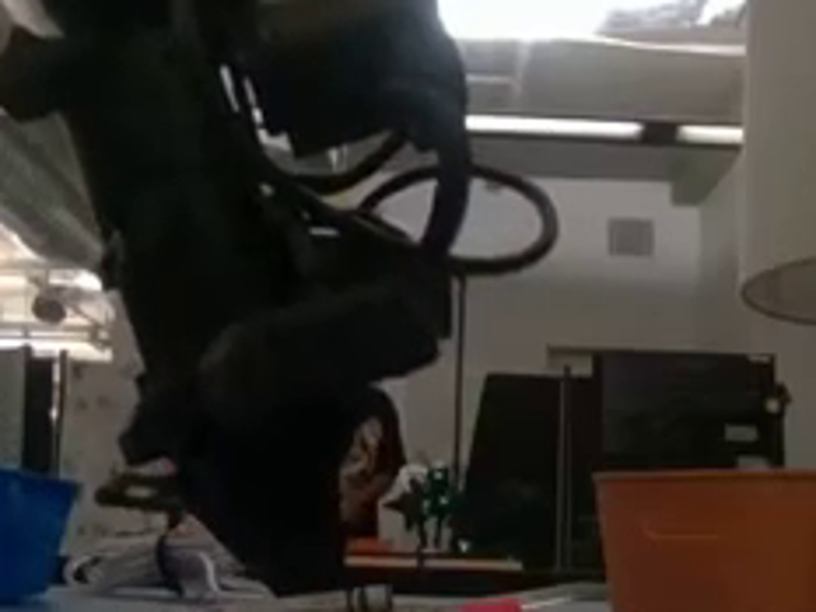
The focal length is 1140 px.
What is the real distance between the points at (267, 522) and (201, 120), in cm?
13.2
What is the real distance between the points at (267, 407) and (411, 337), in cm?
4.6
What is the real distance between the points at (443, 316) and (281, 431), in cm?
7.8
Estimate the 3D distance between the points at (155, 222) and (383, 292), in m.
0.090
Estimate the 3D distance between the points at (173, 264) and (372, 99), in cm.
8.5
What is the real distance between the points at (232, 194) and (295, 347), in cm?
9.1
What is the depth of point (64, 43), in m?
0.368
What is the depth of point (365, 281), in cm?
38.9
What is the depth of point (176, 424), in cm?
39.7
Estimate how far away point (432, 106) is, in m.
0.384
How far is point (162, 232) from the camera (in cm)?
36.2
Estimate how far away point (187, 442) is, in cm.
39.4
